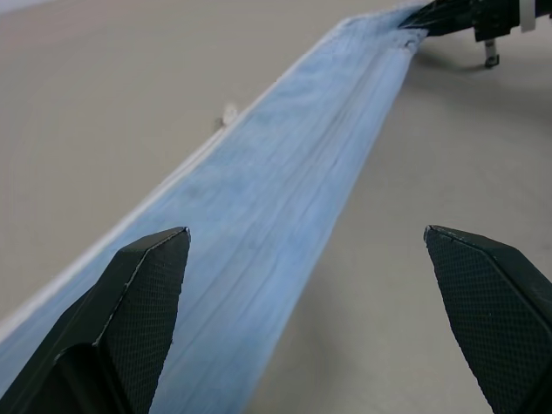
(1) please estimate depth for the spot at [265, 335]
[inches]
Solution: approx. 5.5 in
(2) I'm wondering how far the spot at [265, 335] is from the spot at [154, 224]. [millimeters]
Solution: approx. 85 mm
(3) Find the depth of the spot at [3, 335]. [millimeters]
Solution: approx. 144 mm
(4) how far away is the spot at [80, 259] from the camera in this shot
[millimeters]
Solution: approx. 168 mm
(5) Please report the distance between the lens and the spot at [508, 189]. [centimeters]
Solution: approx. 19.9 cm
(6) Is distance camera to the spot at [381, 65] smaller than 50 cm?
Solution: yes
